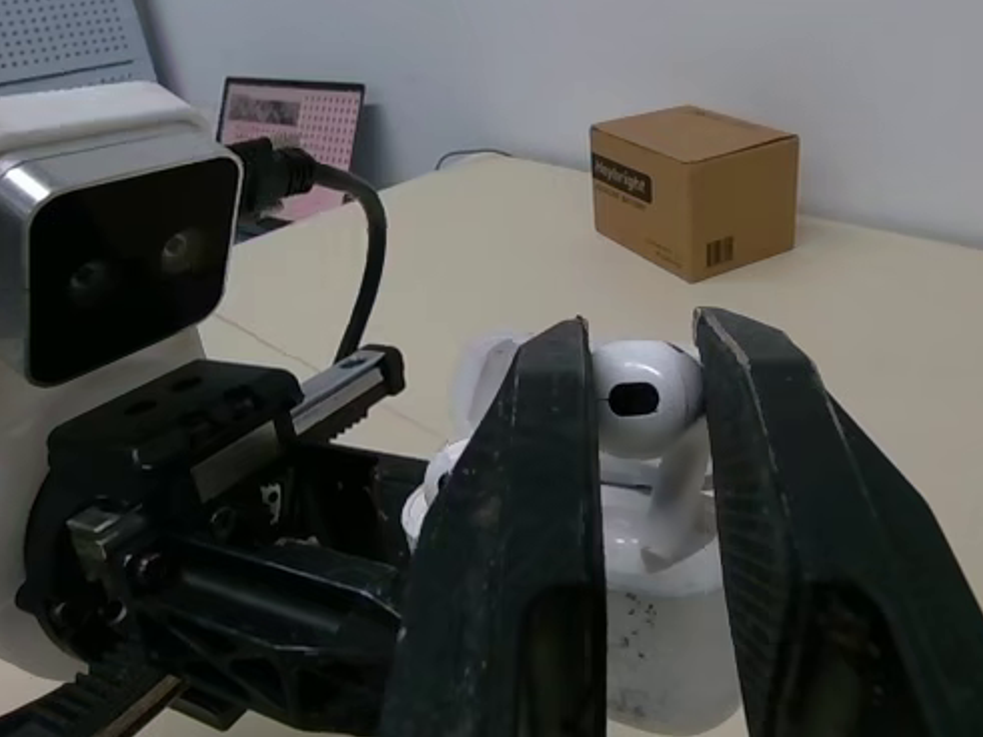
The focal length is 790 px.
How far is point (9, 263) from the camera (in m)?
0.123
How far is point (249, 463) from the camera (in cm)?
15.5
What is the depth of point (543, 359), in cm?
8.2
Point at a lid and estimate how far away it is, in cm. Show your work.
Location: (693, 135)
Endpoints: (605, 134), (785, 134)
Size in the image = 785 - 605 = 180 px
True size ≈ 13.9 cm
Depth = focal length × true size / size in the image = 790 × 13.9 / 180 = 61.0 cm
